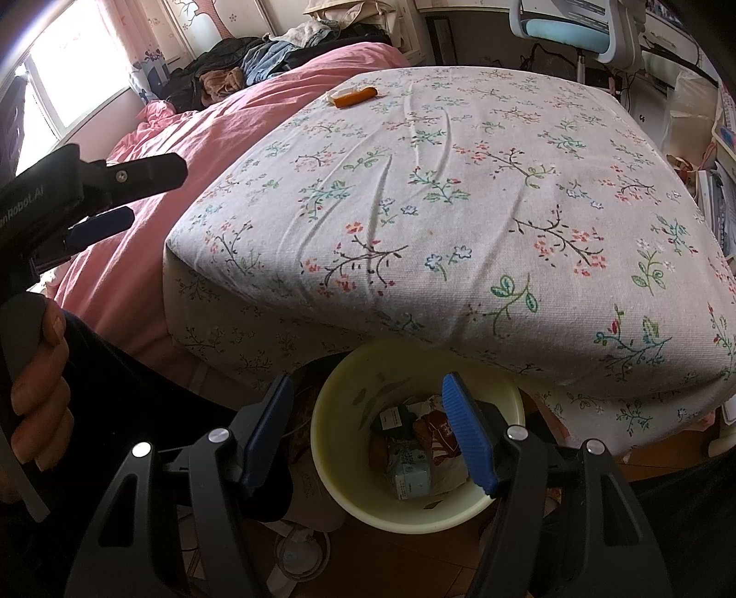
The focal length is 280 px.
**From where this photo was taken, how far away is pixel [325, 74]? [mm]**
419 millimetres, roughly.

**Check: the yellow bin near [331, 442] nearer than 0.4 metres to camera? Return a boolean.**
True

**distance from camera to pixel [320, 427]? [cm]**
27.6 centimetres or so.

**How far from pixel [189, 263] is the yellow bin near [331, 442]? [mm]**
About 242 millimetres, straight-line.

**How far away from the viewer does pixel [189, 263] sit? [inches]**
Roughly 9.2 inches.

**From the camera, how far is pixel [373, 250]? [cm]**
14.4 centimetres or so.

